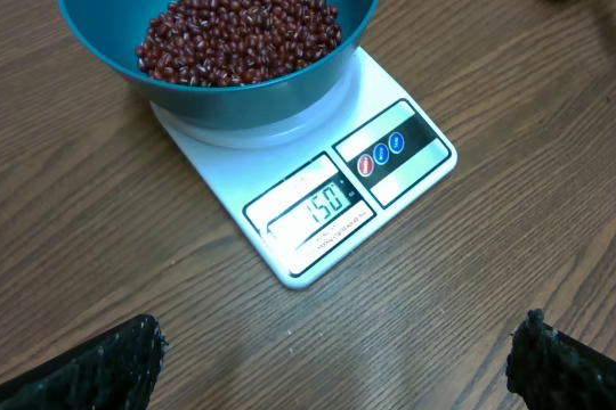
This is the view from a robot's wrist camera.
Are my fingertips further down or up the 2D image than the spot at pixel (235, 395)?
up

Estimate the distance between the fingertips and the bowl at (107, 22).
8.8 in

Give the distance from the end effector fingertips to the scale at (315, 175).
6.2 in

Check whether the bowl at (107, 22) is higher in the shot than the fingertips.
yes

